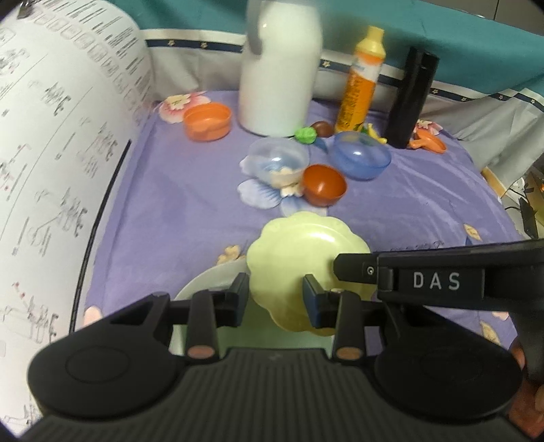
how far is it the white plate at pixel x=204, y=282 to the black flask at pixel x=410, y=99
Answer in a sentence. They're about 49.3 cm apart.
Is the white jug at pixel x=279, y=68 less than 70 cm out from the lens? yes
Which is closer to where the photo was taken from, the orange bottle at pixel x=362, y=82 or the pale yellow-green scalloped plate at pixel x=306, y=245? Answer in a sentence. The closer one is the pale yellow-green scalloped plate.
Looking at this photo, what's the depth of the spot at pixel x=351, y=298? Answer in a sentence. I'd say 9.6 cm.
